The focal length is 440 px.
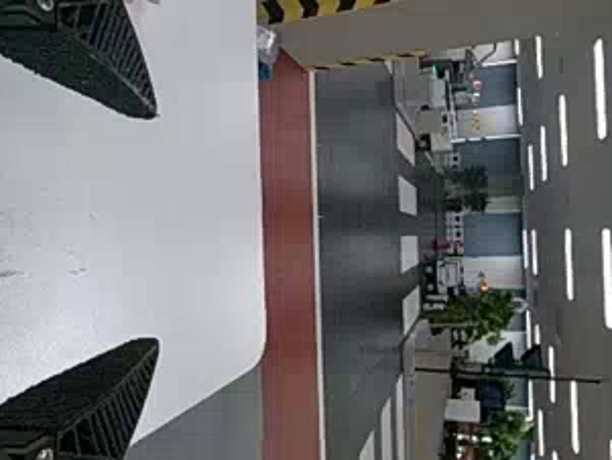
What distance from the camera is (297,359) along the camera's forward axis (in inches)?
109.45

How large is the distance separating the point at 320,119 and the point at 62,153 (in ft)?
10.378

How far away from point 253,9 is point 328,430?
3.249 m

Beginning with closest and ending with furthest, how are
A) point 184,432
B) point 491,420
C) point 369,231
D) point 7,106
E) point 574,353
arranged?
point 7,106, point 184,432, point 369,231, point 574,353, point 491,420

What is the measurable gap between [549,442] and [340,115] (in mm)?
9754

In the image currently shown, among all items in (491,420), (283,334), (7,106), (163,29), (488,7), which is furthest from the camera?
(491,420)

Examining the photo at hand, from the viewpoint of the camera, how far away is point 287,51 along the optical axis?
266.3 cm

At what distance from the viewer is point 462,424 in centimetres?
1114.8

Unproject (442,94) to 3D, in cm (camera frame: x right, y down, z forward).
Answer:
(251.8, -249.5, 796.3)

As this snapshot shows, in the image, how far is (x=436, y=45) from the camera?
257.1 centimetres

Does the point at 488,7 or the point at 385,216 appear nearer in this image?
the point at 488,7

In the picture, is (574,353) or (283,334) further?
(574,353)

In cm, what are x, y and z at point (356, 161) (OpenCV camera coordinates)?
(51.0, -67.6, 435.5)

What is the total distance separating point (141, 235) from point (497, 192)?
536.33 inches

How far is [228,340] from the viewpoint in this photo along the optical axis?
1.550 feet

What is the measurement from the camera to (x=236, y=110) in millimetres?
504

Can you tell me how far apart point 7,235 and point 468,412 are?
12.630m

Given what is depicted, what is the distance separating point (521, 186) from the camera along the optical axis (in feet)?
40.652

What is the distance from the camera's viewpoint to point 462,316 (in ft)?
27.225

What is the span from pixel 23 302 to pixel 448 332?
31.311ft

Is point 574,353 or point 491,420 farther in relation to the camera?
point 491,420

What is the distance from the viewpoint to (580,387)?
23.020 ft

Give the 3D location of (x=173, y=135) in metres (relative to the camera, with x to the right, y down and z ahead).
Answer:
(-0.117, -0.084, 0.399)
